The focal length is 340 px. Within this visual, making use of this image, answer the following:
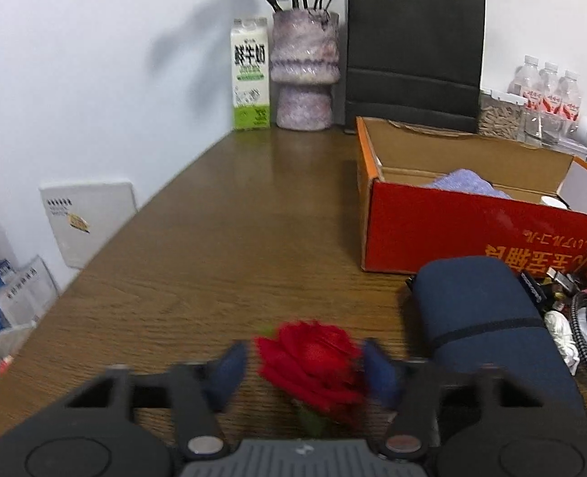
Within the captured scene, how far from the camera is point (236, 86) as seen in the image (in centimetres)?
62.4

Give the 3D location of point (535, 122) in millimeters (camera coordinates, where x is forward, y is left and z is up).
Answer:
(548, -501, 255)

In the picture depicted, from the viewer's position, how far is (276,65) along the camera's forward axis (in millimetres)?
590

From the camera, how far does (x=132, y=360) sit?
180 millimetres

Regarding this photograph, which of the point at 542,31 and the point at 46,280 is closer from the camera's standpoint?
the point at 542,31

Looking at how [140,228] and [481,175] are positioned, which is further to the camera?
[481,175]

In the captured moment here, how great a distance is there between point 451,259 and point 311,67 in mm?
505

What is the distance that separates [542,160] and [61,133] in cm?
118.5

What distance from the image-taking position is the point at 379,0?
0.50 meters

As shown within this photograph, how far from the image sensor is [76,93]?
766mm

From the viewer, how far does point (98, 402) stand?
0.08m

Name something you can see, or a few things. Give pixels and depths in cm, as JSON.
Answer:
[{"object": "red rose", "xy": [313, 358], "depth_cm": 13.5}, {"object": "navy pouch", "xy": [481, 318], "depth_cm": 14.6}, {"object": "milk carton", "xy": [251, 80], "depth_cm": 62.0}, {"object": "brown table", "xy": [218, 241], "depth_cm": 29.4}, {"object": "vase", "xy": [304, 73], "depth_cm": 57.4}, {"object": "black bag", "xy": [413, 50], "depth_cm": 53.3}]

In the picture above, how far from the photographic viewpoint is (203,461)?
0.05 metres

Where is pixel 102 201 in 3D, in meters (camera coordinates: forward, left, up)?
(0.931, 0.595, 0.123)

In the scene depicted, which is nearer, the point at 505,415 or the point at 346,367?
the point at 505,415

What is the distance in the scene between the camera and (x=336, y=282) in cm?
24.2

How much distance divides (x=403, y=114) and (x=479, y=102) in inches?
6.46

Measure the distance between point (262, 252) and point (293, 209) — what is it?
8.4 centimetres
